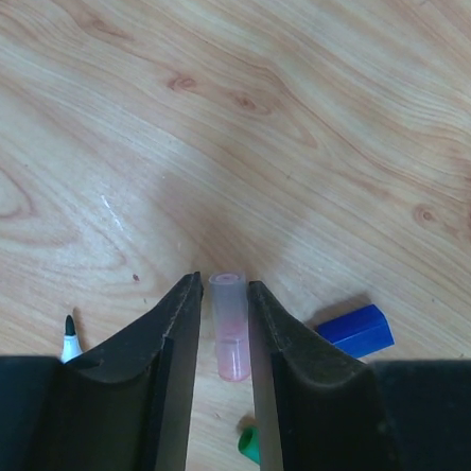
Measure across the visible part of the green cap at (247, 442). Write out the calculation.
Actual size ≈ 1.2 cm
Endpoints: (246, 427), (249, 458)
Apparent size = √((249 - 246)² + (458 - 427)²) = 31 px
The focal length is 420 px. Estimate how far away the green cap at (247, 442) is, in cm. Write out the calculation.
Depth = focal length · actual size / apparent size = 420 · 1.2 / 31 = 16.3 cm
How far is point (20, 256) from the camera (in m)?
0.147
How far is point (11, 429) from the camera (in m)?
0.031
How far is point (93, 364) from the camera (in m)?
0.072
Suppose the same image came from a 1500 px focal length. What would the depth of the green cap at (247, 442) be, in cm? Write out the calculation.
Depth = focal length · actual size / apparent size = 1500 · 1.2 / 31 = 58.1 cm
